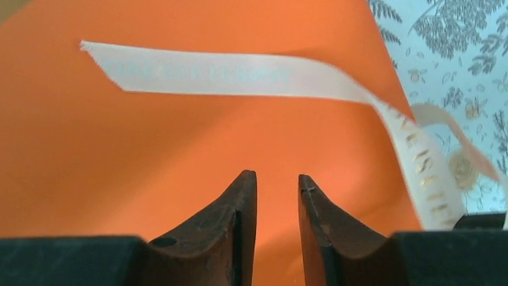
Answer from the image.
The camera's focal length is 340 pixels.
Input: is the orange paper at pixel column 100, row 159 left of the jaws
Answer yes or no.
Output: Yes
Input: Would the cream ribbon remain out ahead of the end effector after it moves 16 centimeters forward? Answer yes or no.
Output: No
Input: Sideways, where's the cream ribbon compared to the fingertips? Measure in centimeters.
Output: 7 centimeters left.
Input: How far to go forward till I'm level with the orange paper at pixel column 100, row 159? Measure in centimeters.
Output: That'd be 3 centimeters.
